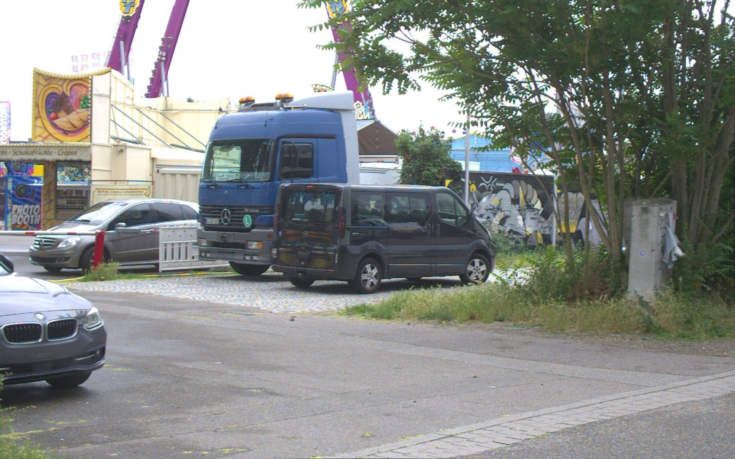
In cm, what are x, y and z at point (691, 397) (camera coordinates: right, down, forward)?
(272, 143, 1092)

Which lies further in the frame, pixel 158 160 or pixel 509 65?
pixel 158 160

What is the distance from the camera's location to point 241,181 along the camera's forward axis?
2612 cm

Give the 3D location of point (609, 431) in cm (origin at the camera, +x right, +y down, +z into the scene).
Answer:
(177, 149, 952)

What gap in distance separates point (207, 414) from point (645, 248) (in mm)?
7698

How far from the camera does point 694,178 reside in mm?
17348

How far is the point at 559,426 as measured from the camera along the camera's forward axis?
960 centimetres

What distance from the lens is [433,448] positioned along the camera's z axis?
8.98 m

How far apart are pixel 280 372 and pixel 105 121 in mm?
21995

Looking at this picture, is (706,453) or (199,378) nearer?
(706,453)

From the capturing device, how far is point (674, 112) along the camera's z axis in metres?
17.7

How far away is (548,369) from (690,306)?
3946 mm

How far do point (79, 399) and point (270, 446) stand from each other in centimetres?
261

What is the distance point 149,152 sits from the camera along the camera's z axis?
115ft

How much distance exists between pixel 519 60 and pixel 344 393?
272 inches

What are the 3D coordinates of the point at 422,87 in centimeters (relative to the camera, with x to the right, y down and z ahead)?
(74, -178, 1714)

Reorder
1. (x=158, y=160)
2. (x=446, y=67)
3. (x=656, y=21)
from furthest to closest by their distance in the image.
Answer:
(x=158, y=160) > (x=446, y=67) > (x=656, y=21)

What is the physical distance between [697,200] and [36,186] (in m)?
57.4

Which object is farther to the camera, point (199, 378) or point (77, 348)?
point (199, 378)

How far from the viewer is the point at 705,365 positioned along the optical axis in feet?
42.6

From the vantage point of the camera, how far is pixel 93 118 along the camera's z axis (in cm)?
3452

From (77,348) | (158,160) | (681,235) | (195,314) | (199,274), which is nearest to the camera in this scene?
(77,348)

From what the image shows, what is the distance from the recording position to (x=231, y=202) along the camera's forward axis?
85.8 feet
